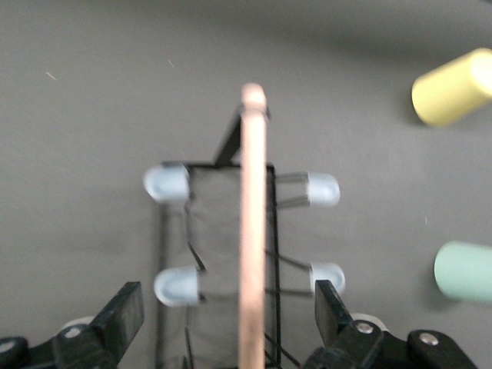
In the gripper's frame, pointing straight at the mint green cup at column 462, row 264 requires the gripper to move down.
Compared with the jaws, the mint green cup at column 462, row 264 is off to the right.
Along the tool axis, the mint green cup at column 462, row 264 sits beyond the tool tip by 19.6 centimeters.
